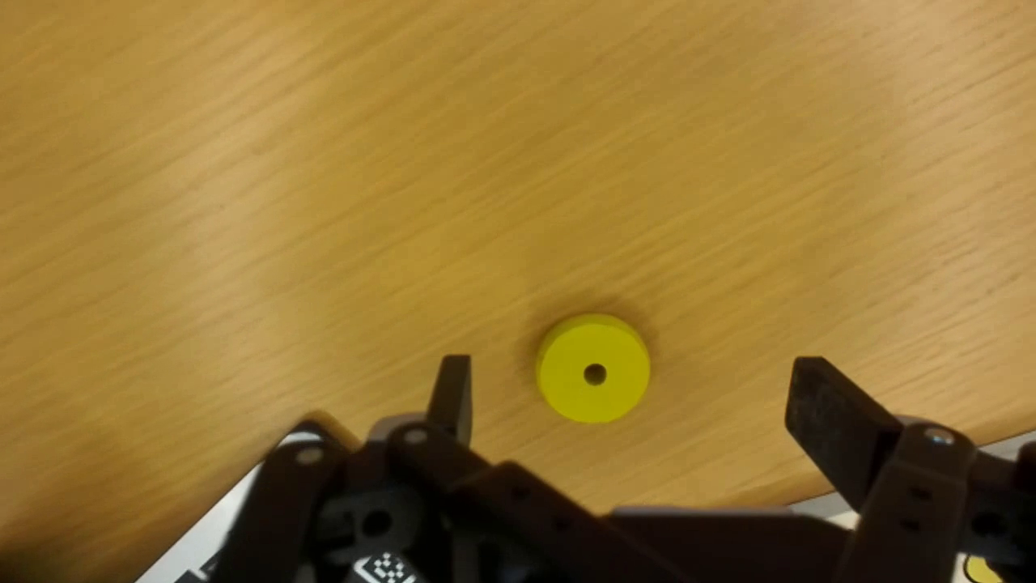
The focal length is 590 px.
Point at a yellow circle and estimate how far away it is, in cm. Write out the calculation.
Location: (595, 397)
Endpoints: (536, 368), (650, 368)
Span in the image = 650 - 536 = 114 px
Actual span ≈ 3.6 cm
Depth = focal length * actual span / span in the image = 590 * 3.6 / 114 = 18.6 cm
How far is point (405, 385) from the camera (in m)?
0.200
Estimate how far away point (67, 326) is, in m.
0.194
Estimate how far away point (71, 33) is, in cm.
16.9
